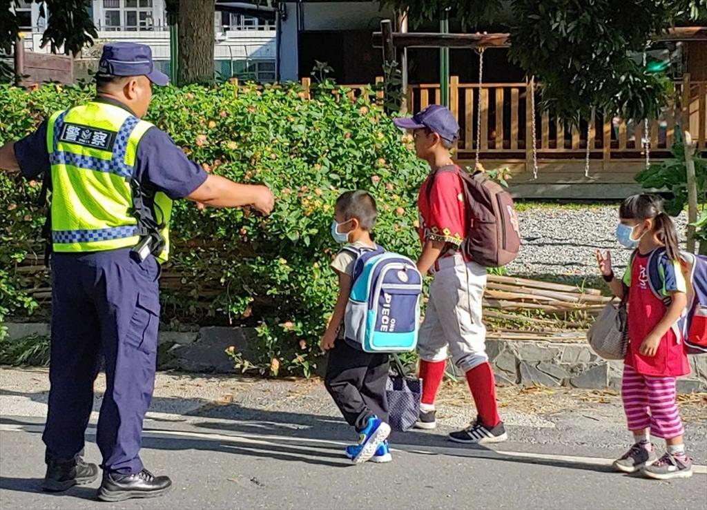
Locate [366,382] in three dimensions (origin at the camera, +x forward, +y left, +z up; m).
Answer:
(5.32, -0.06, -0.63)

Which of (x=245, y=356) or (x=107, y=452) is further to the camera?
(x=245, y=356)

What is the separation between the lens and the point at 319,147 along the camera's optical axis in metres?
7.13

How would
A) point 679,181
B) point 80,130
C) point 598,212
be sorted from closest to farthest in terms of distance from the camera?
1. point 80,130
2. point 679,181
3. point 598,212

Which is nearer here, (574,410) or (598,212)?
(574,410)

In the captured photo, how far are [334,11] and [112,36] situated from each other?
499 inches

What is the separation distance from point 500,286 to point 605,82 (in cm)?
157

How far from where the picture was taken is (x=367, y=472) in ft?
17.1

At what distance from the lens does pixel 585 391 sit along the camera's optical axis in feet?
22.1

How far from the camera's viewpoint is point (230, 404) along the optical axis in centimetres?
657

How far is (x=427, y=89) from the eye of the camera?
582 inches

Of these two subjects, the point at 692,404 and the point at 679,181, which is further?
the point at 679,181

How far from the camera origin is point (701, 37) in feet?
28.0

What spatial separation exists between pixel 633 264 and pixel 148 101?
7.89 feet

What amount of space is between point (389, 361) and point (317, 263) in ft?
4.66

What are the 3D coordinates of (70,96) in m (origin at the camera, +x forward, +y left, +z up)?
(7.55, 1.99, 1.11)

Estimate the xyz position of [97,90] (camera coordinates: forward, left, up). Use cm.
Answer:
(466, 111, 71)

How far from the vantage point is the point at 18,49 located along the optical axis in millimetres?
10641

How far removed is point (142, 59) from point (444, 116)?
5.71 feet

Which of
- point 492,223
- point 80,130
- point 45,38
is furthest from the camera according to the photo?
point 45,38

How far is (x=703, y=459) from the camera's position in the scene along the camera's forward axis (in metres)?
5.48

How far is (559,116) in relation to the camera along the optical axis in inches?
303

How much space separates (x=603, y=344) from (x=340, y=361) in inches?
50.9
